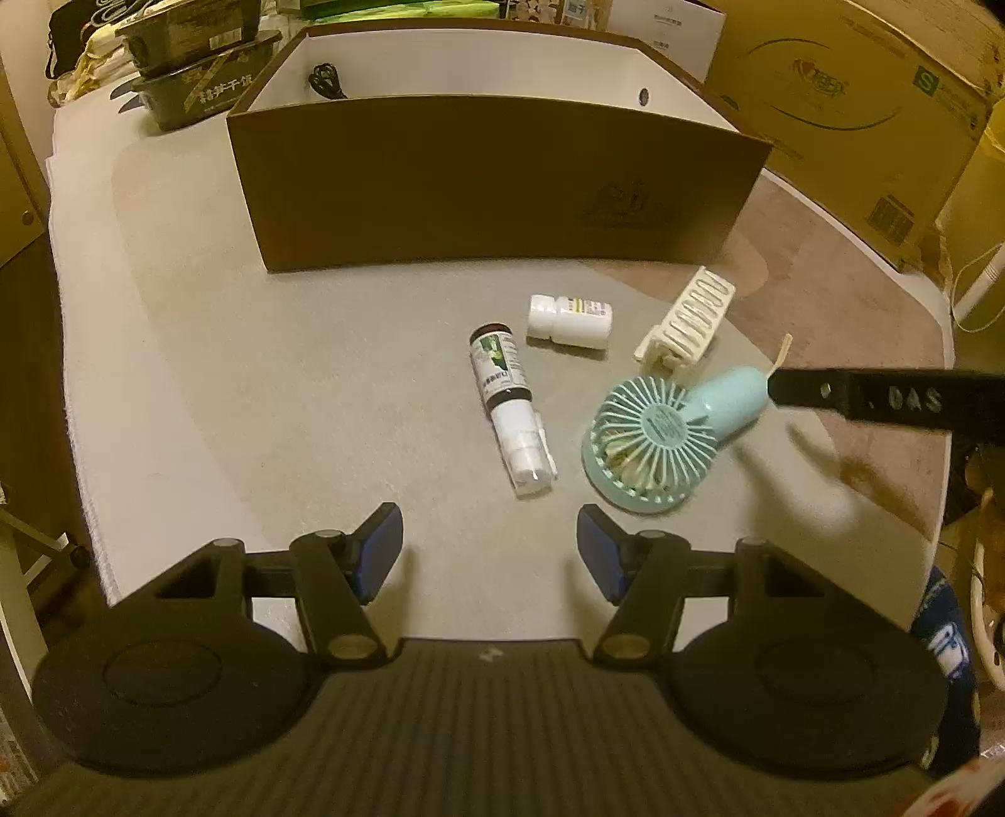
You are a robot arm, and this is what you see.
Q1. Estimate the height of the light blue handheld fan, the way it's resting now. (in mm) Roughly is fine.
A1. About 35 mm

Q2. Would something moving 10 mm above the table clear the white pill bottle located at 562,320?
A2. No

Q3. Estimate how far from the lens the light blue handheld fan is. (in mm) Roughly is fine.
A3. About 208 mm

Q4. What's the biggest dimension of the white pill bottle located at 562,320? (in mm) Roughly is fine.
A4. About 47 mm

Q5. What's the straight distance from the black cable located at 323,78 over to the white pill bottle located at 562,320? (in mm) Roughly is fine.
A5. About 353 mm

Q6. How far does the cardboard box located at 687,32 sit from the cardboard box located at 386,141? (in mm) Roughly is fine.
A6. About 407 mm

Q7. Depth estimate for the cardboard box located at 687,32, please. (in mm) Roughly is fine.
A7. About 365 mm

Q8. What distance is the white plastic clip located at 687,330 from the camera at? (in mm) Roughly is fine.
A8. About 236 mm

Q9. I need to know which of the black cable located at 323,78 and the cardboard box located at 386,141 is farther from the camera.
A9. The black cable

